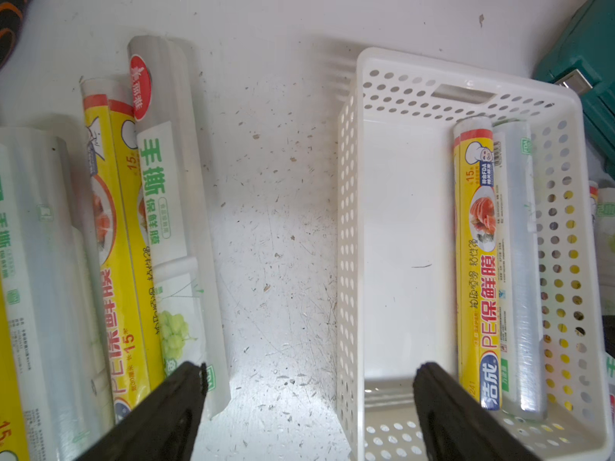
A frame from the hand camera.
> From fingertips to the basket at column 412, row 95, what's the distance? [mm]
276
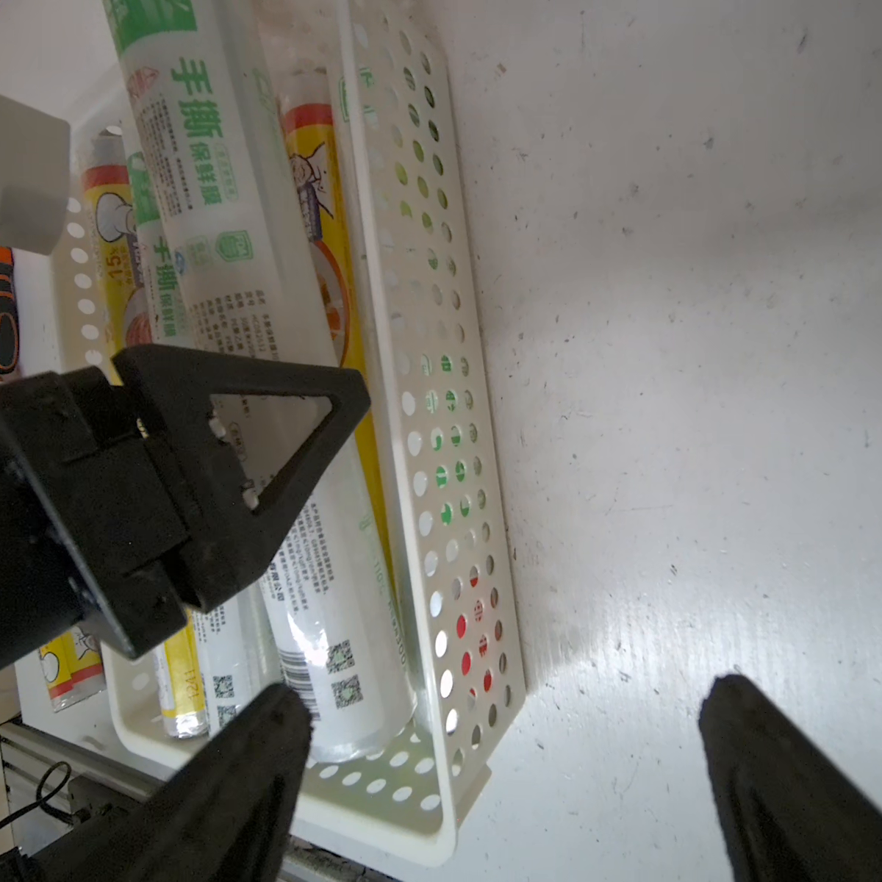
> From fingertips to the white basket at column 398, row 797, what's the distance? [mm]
151
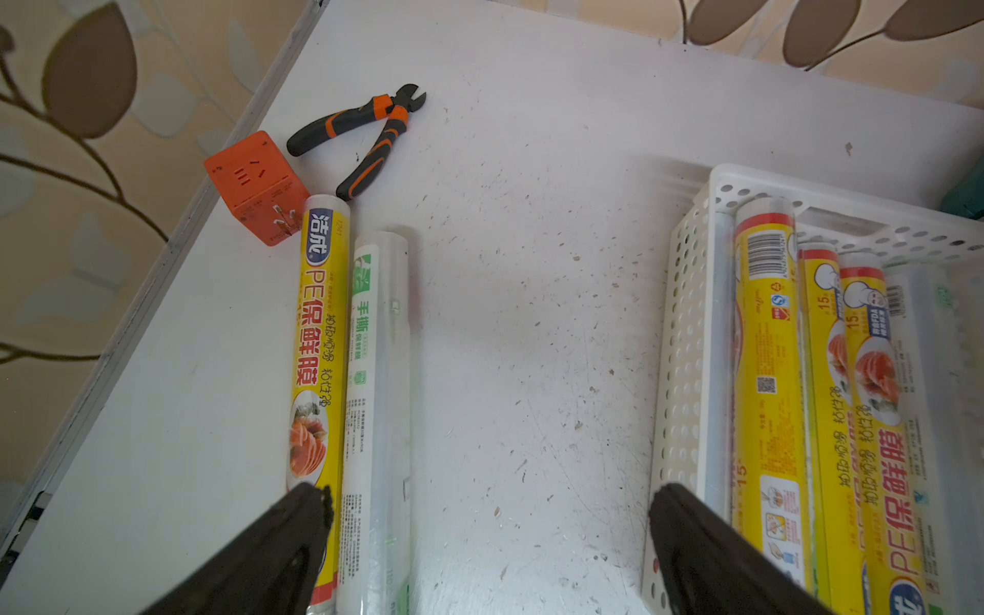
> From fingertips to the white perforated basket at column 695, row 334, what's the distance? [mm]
231
